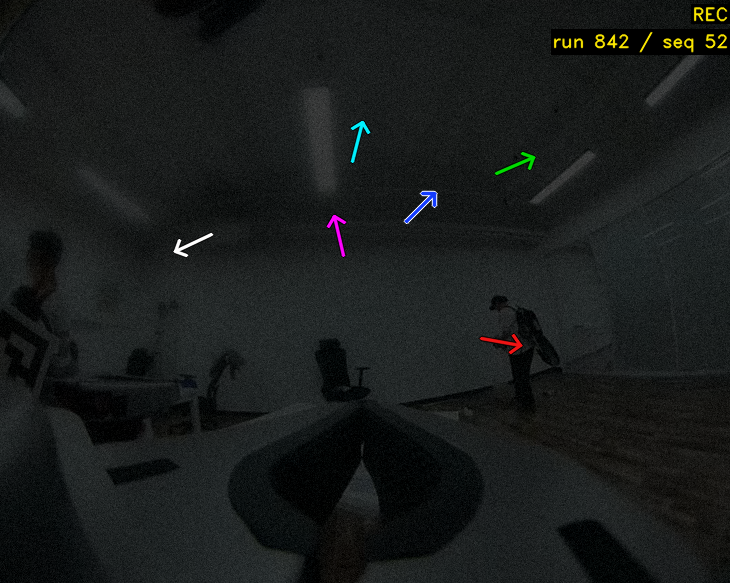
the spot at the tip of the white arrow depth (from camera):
3.05 m
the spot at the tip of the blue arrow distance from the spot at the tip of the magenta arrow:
1.69 m
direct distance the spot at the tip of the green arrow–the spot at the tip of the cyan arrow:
2.71 m
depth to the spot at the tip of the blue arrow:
3.20 m
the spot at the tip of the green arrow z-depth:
2.46 m
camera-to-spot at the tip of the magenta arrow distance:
3.21 m
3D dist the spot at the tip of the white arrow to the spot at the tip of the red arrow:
5.71 m
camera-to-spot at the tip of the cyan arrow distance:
2.27 m
